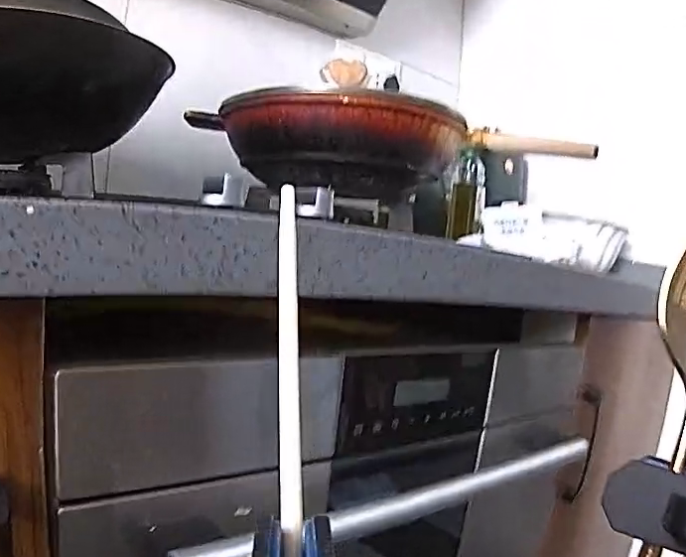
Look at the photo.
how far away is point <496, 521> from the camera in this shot roughly 59.8 centimetres
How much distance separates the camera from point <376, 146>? roughly 69.6 centimetres
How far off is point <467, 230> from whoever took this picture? roughly 103.0 centimetres
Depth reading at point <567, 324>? roughly 70.0 centimetres
